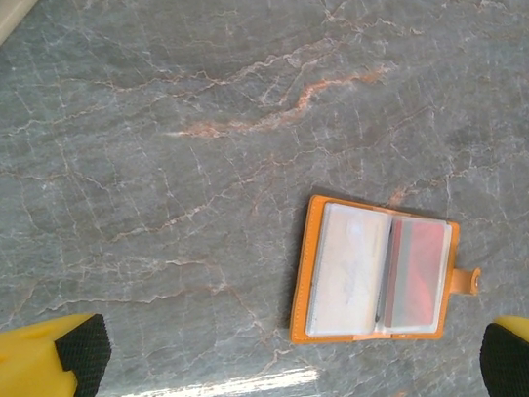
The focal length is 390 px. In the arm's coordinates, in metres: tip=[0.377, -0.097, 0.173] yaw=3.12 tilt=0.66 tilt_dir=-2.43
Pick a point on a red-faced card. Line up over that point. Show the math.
Red-faced card: pixel (419, 270)
Spot straight below the gripper: (167, 243)
Offset right in the image ~ 0.198 m
Offset up in the image ~ -0.040 m
Image right, in the arm's axes = (cos(yaw), sin(yaw)) = (cos(3.12), sin(3.12)) = (-1.000, 0.022)
Image up, in the arm's axes = (-sin(yaw), cos(yaw)) = (-0.022, -1.000)
Move = offset right * image right + offset up * image up = 0.198 * (-1.000, 0.022) + (-0.040) * (-0.022, -1.000) = (-0.197, 0.044) m
Target = tip + move = (0.377, -0.097) + (-0.197, 0.044) = (0.180, -0.053) m
Length of the move = sqrt((-0.197)**2 + 0.044**2) = 0.202 m
Lined up already (within 0.02 m)? 0.202 >= 0.02, so no
